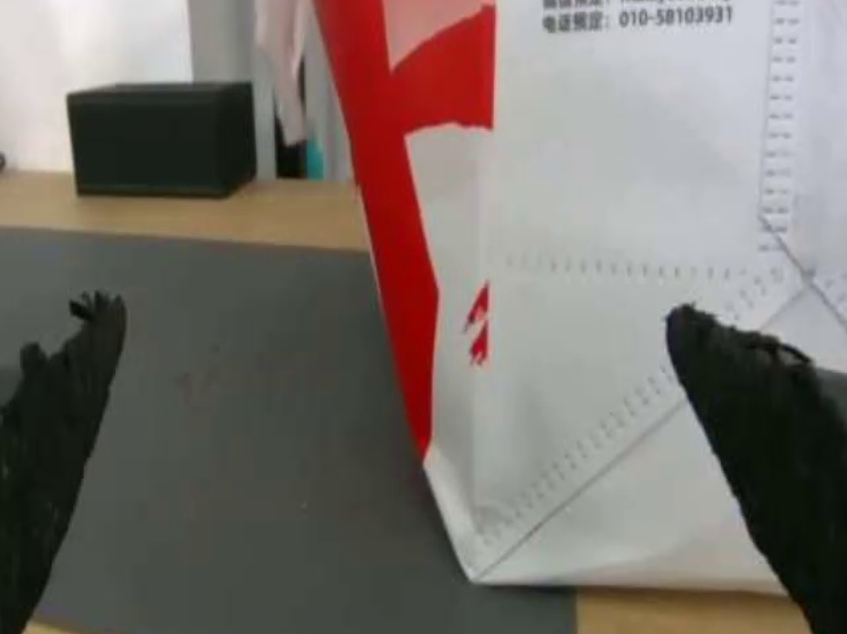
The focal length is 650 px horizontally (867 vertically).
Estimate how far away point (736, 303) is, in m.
0.22
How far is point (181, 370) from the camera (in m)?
0.45
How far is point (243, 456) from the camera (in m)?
0.37
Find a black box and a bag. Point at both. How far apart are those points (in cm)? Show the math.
Black box: pixel (146, 138), depth ≈ 78.7 cm
Bag: pixel (651, 78), depth ≈ 21.5 cm
Difference across the image ≈ 35.6 cm
Depth difference = 78.7 - 21.5 = 57.2 cm
Total distance = √(difference across the image² + depth difference²) = √(35.6² + 57.2²) = 67.4 cm
